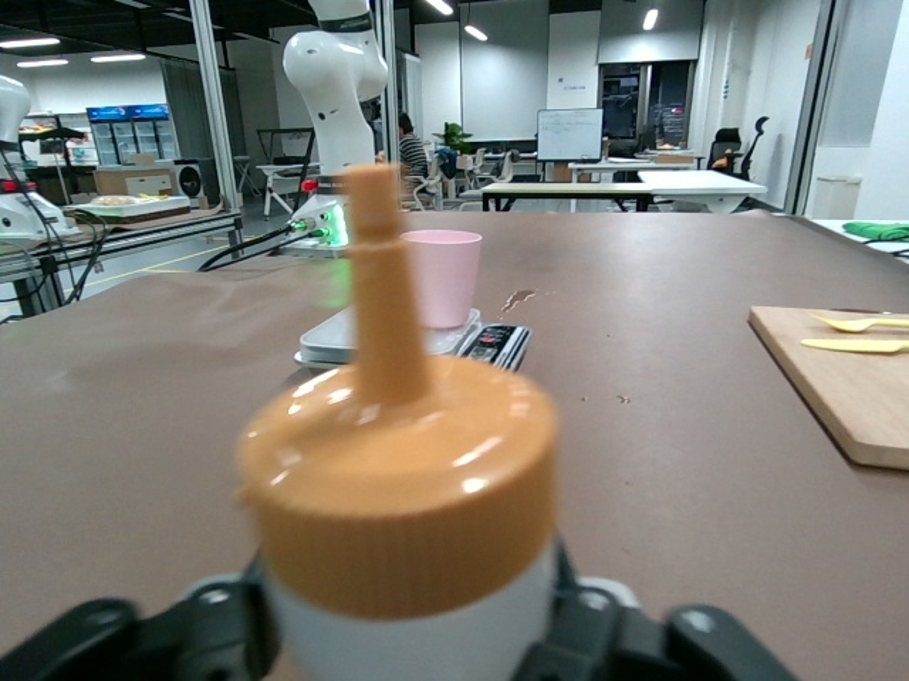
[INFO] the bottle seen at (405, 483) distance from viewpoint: 9cm
